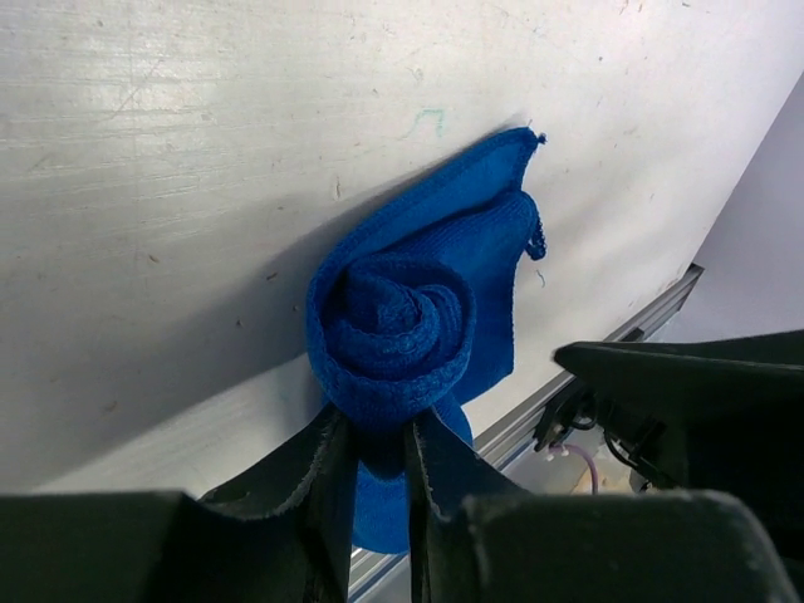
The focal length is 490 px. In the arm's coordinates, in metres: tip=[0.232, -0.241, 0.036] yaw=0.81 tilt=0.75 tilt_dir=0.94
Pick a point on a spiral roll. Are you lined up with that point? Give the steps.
Spiral roll: at (392, 329)
Spot straight below the gripper: (327, 336)
Error right in the image ≈ 0.001 m
Error up in the image ≈ 0.028 m
Image right, in the arm's axes = (cos(yaw), sin(yaw)) = (cos(0.81), sin(0.81)) = (0.689, 0.724)
Image up, in the arm's axes = (-sin(yaw), cos(yaw)) = (-0.724, 0.689)
Move = error right × image right + error up × image up = 0.001 × (0.689, 0.724) + 0.028 × (-0.724, 0.689) = (-0.020, 0.020) m
Target = tip + move = (0.232, -0.241) + (-0.020, 0.020) = (0.212, -0.221) m
Length of the move = √((-0.020)² + 0.020²) = 0.028 m
Lined up (within 0.02 m)? 0.028 ≥ 0.02, so no
